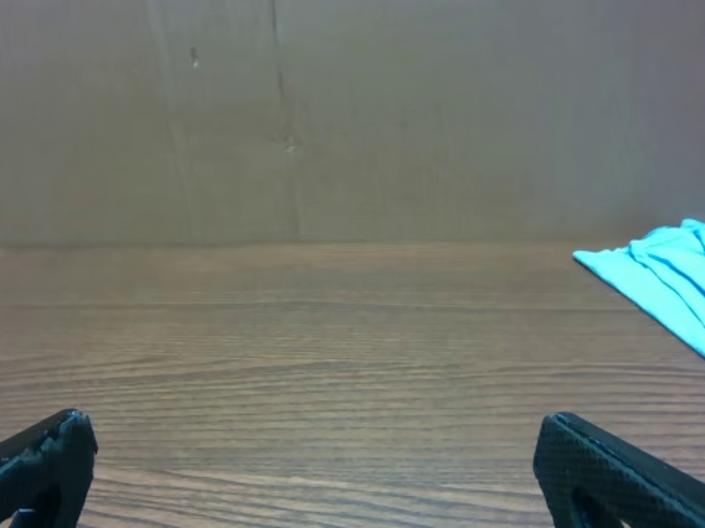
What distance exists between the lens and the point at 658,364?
0.396 metres

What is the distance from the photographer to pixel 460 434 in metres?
0.335

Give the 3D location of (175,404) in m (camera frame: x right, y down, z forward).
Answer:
(-0.140, 0.111, 0.366)

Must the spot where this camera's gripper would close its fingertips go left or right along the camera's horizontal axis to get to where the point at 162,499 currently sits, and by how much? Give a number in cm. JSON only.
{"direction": "left", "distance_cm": 11.1}

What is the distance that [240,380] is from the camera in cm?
39.1

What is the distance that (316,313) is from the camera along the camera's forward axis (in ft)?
1.585

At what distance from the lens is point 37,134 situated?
0.593 m

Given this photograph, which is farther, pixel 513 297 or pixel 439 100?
pixel 439 100

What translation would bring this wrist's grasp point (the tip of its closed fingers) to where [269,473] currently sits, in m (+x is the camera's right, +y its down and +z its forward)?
(-0.047, 0.102, 0.212)

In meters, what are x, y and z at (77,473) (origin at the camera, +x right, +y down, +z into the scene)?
(-0.052, 0.039, 0.085)

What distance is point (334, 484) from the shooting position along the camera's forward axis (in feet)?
0.979

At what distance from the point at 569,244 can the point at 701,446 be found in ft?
1.047

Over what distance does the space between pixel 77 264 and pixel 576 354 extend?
594 millimetres

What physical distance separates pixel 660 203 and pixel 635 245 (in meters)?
0.082

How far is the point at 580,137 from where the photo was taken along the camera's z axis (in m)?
0.568

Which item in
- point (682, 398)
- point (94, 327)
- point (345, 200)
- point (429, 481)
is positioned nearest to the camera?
point (429, 481)

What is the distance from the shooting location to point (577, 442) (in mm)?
85

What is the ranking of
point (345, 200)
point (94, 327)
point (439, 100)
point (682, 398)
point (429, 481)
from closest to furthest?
1. point (429, 481)
2. point (682, 398)
3. point (94, 327)
4. point (439, 100)
5. point (345, 200)

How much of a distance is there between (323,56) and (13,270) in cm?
49.3

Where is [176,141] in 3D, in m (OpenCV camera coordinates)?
(-0.224, -0.156, 0.590)

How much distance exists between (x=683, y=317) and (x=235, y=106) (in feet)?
1.680

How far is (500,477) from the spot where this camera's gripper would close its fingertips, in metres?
0.250

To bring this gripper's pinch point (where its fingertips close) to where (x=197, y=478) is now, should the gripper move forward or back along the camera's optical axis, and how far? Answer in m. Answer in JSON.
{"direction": "forward", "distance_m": 0.209}

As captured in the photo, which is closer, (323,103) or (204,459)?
(204,459)

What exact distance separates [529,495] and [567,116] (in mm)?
428

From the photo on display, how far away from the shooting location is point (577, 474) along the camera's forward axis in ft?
0.277

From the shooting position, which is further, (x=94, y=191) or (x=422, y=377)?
(x=94, y=191)
